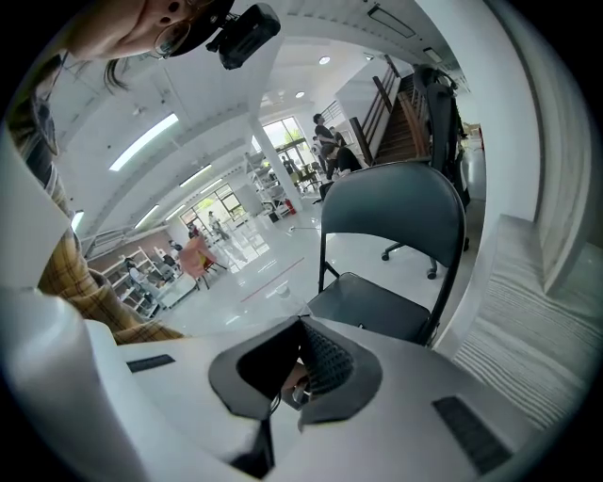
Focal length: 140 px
Tell me how far into the scene point [237, 182] sits, measured from the camera. Answer: ~4.06 metres
depth from camera for point [375, 156] Answer: ~3.21 metres
At what distance from the camera does point [258, 262] appear? Answer: ~2.17 metres
What distance separates point [408, 252] from the camera? Answer: ~0.97 metres
